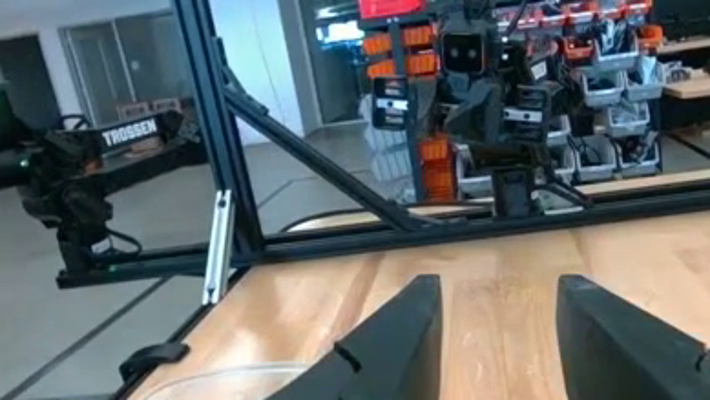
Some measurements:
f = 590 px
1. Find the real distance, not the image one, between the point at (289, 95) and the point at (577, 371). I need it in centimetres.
Taking depth into account, the point at (289, 95) and the point at (577, 371) are 548.0 cm apart.
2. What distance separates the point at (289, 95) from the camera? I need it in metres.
The point at (289, 95) has a depth from the camera of 5.450 m.
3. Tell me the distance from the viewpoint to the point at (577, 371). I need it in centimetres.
The camera is separated from the point at (577, 371) by 8.9 cm.
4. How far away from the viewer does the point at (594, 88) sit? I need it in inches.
The distance between the lens and the point at (594, 88) is 92.1 in.
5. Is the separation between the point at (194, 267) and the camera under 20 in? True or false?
False.
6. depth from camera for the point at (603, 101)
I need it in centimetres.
Relative to the camera, the point at (603, 101) sits at a depth of 229.6 cm.
